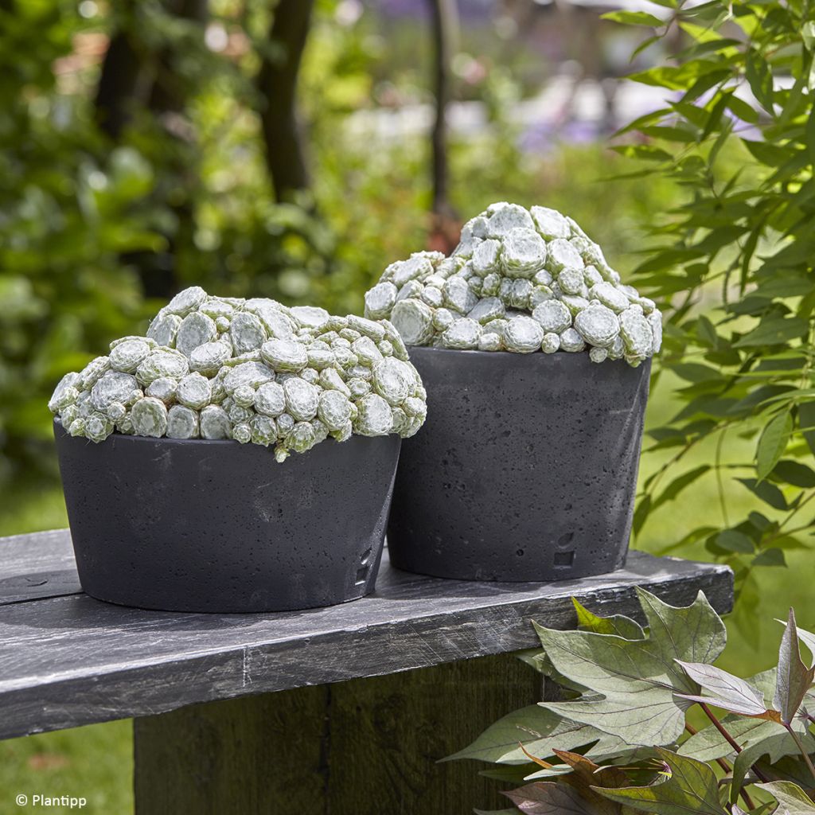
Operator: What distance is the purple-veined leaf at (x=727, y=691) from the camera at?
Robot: 1111 mm.
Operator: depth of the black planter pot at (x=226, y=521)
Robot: I'd say 1188 mm.
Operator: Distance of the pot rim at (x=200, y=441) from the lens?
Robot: 1174 mm or so.
